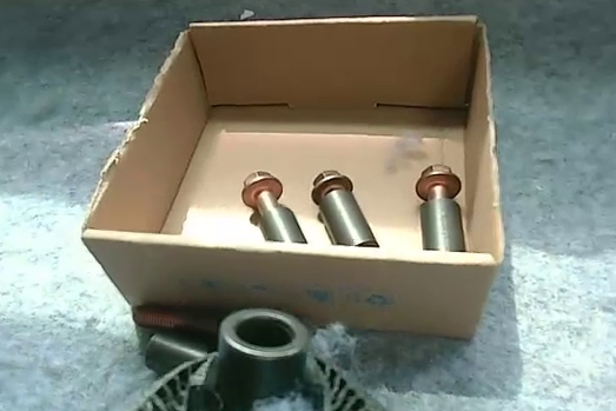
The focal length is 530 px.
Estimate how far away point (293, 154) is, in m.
0.289
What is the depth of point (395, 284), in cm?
19.0
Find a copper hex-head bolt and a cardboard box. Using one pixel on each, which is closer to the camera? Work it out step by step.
Copper hex-head bolt: at (436, 184), depth ≈ 24.2 cm
Cardboard box: at (373, 99), depth ≈ 29.4 cm
Compare the depths: 24.2 < 29.4
Closer to the camera: copper hex-head bolt
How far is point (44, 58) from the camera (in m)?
0.392
